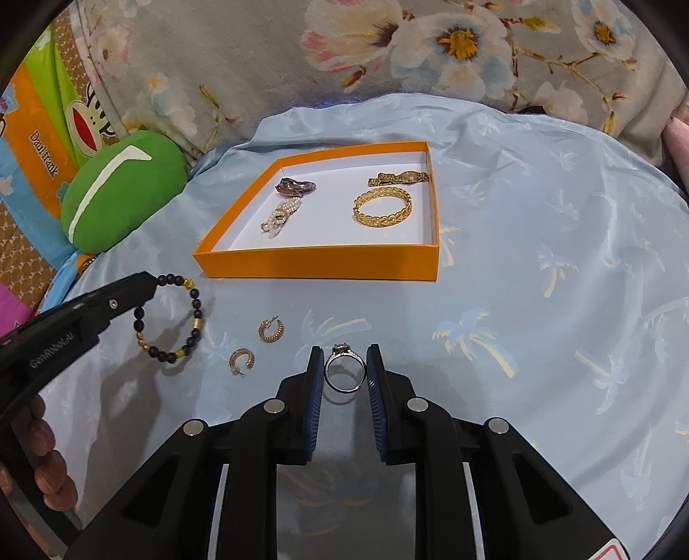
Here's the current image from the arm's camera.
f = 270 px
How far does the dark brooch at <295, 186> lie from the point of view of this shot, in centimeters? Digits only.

29

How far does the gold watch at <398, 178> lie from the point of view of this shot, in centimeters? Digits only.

27

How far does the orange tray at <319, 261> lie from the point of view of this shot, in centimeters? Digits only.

18

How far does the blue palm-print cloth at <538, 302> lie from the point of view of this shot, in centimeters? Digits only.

14

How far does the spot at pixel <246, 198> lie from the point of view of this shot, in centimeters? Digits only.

28

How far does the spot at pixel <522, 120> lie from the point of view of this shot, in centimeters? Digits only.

30

